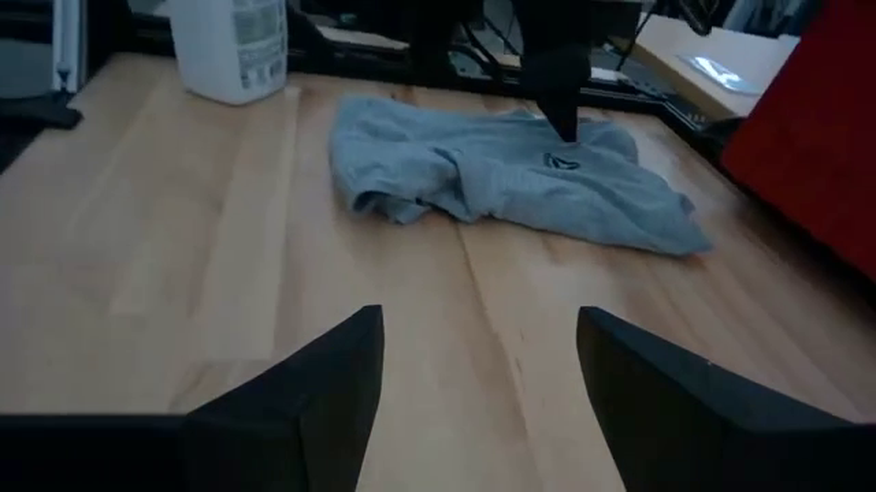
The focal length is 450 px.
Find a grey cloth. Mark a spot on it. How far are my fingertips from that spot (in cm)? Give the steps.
Where the fingertips would meet: pixel (482, 324), depth ≈ 10.9 cm
Grey cloth: pixel (420, 159), depth ≈ 35.0 cm
Ahead = object depth - fingertip depth = 35.0 - 10.9 = 24.1 cm
Right of the fingertips ≈ -2.5 cm
Down from the fingertips ≈ -8.9 cm
Distance = √(ahead² + right² + down²) = √(24.1² + (-2.5)² + (-8.9)²) = 25.8 cm
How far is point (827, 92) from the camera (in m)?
0.39
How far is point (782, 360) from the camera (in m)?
0.33
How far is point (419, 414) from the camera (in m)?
0.24
